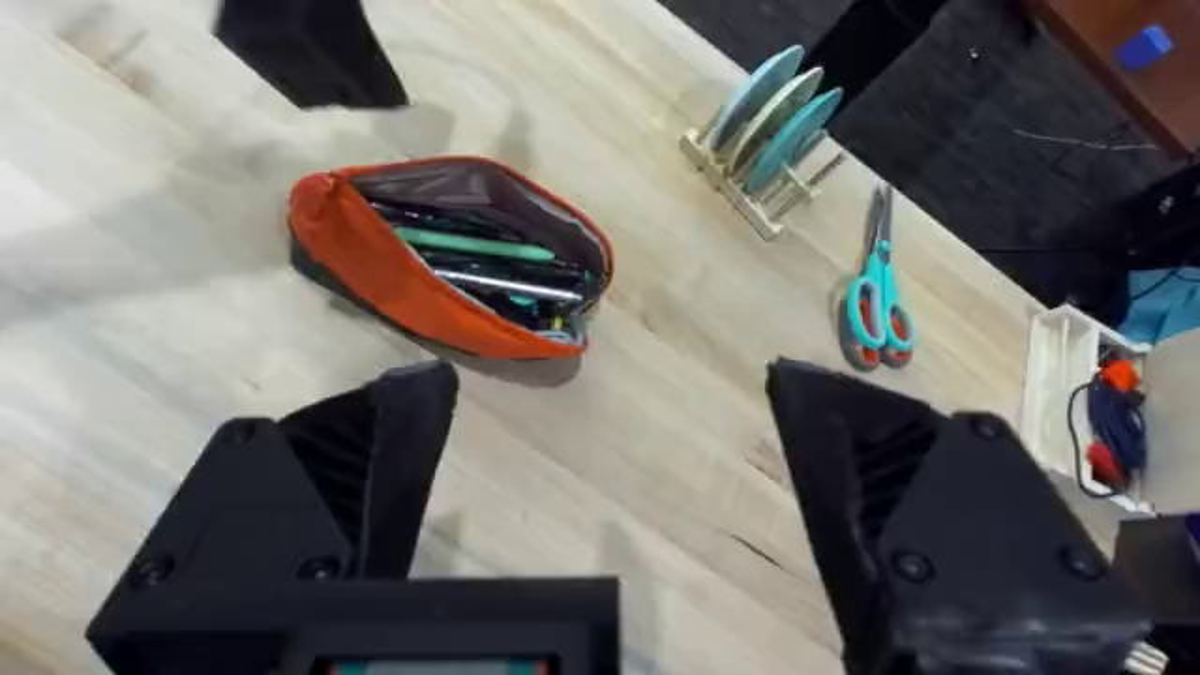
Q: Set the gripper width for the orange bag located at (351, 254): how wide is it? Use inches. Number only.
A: 5.0
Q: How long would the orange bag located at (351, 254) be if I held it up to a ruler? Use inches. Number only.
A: 8.5
